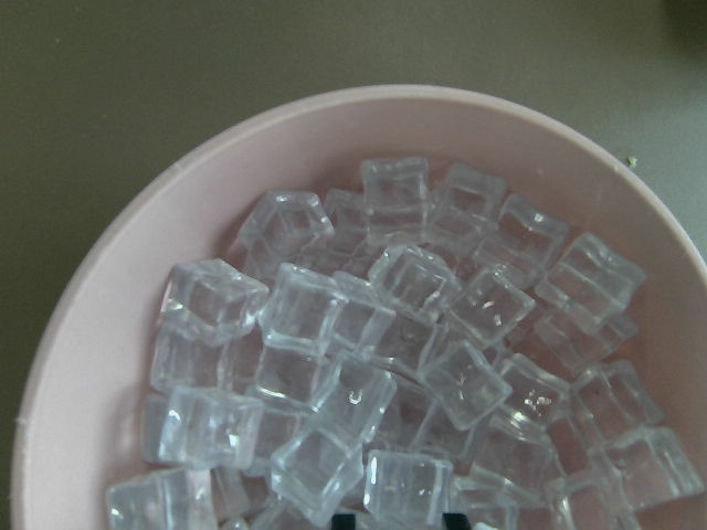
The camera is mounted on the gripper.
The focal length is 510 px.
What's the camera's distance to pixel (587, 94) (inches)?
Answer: The depth is 10.1 inches.
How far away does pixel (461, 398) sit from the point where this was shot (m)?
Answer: 0.172 meters or so.
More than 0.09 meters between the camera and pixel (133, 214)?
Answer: Yes
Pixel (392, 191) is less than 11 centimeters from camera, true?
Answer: No
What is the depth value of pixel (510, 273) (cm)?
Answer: About 17.7 centimeters.
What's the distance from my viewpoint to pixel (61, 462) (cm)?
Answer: The camera is 13.1 centimeters from pixel (61, 462).
